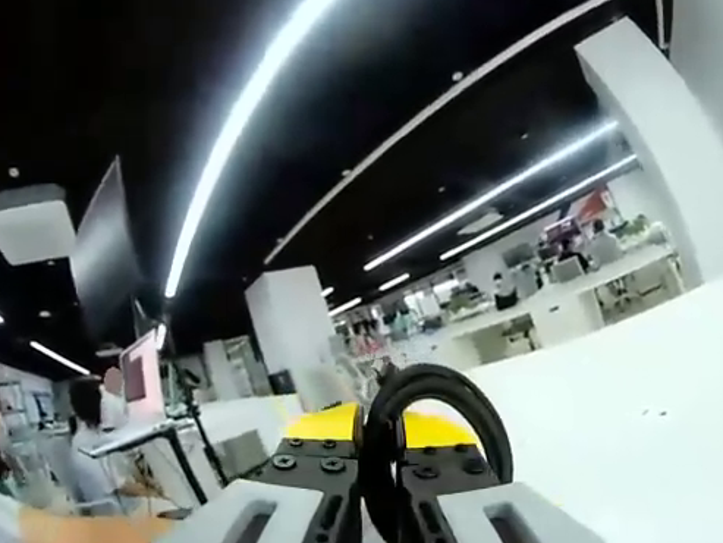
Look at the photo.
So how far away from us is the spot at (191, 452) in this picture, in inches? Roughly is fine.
57 in
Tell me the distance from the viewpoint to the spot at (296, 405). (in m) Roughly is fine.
2.06 m
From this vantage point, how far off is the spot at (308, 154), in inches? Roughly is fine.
116 in
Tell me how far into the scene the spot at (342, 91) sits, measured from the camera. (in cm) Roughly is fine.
228 cm
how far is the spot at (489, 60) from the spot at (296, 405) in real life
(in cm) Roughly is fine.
323 cm
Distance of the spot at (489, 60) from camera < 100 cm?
no
